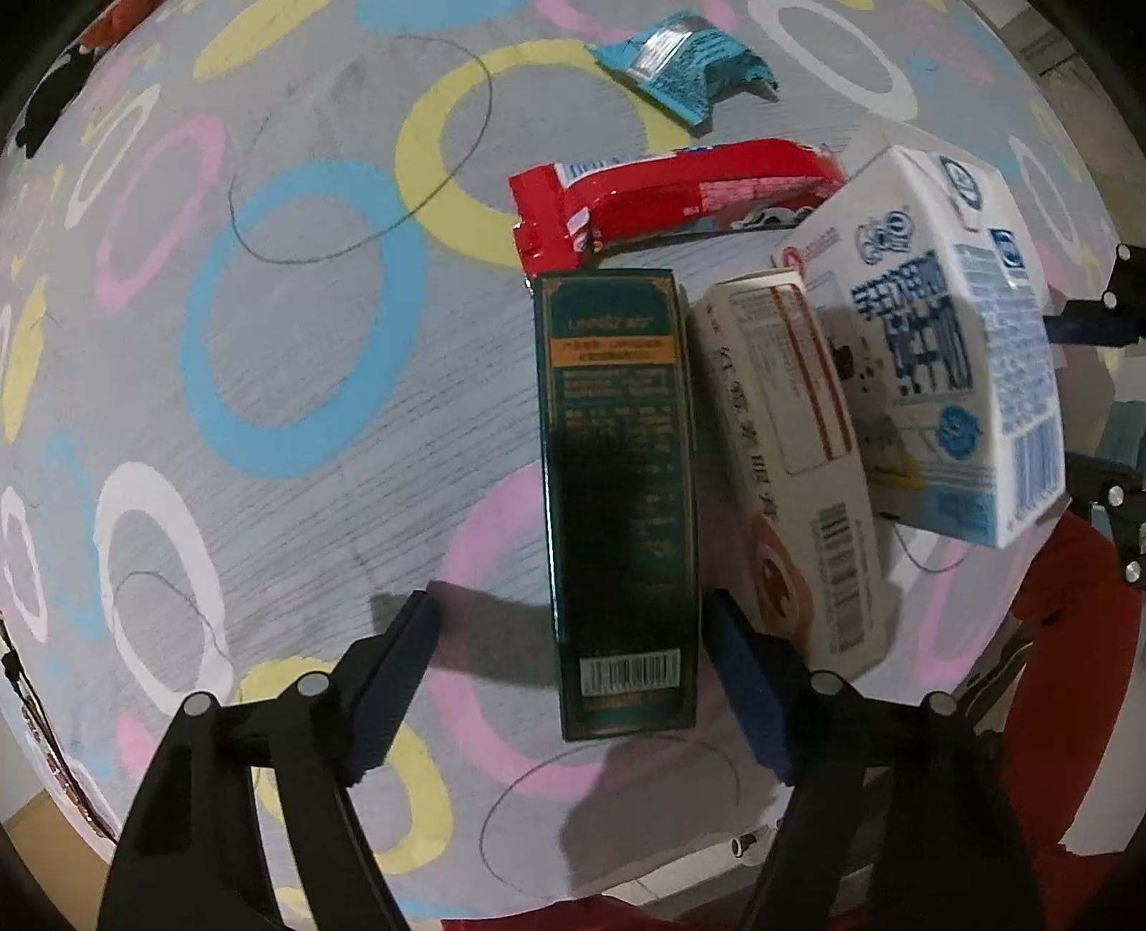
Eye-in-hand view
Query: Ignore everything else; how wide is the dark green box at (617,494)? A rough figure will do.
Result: Roughly 3 cm
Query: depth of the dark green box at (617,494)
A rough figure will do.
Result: Roughly 9 cm
